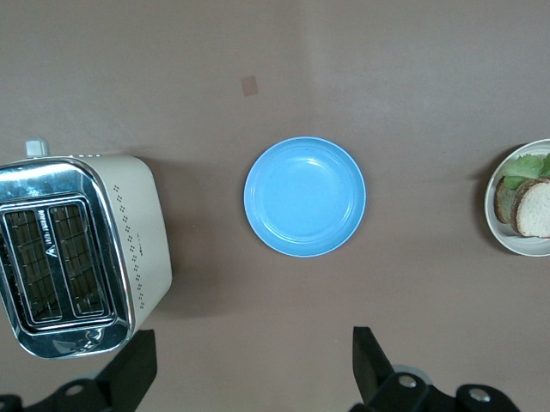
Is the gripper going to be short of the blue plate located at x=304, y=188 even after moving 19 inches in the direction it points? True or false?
False

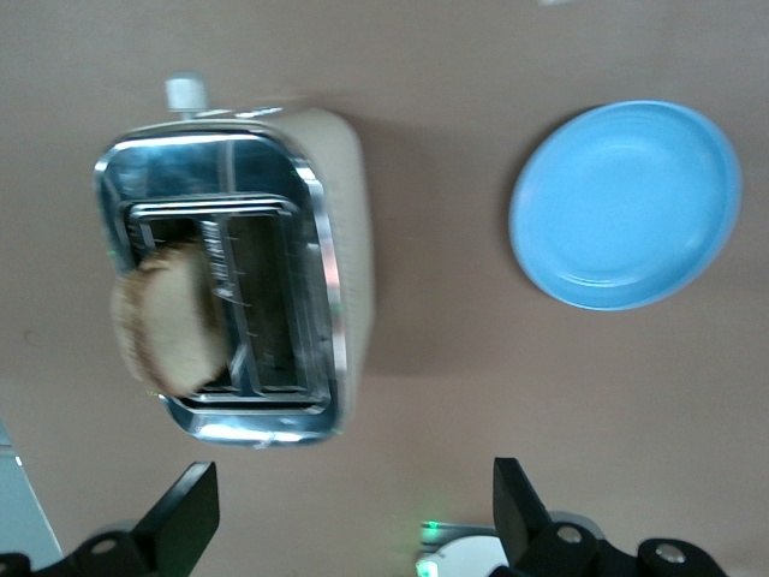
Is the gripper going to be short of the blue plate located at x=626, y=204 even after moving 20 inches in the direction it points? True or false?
False

